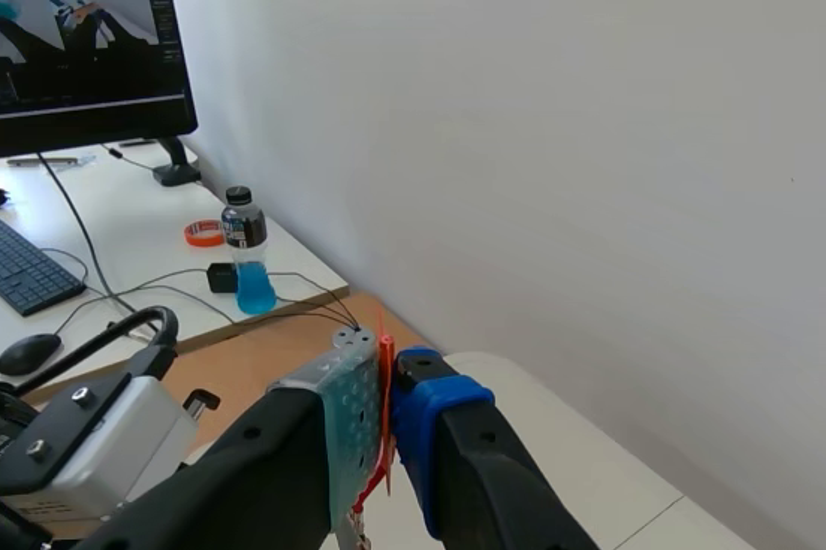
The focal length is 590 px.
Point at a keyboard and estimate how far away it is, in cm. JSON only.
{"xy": [32, 283], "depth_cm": 106.7}
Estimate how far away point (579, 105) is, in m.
0.615
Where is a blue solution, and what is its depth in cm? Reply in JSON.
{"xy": [253, 290], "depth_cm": 104.0}
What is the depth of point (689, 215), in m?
0.563
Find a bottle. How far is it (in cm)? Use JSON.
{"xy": [244, 220], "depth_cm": 93.9}
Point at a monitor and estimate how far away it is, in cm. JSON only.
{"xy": [54, 73], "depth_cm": 110.4}
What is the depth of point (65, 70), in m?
1.109
